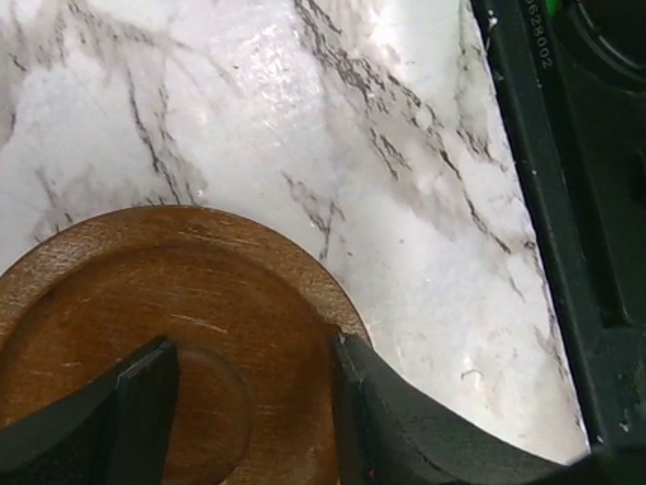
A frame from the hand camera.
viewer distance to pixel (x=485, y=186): 6.9 inches
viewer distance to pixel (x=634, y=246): 7.1 inches
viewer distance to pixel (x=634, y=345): 7.3 inches
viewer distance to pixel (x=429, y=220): 6.7 inches
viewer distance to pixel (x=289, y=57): 6.3 inches
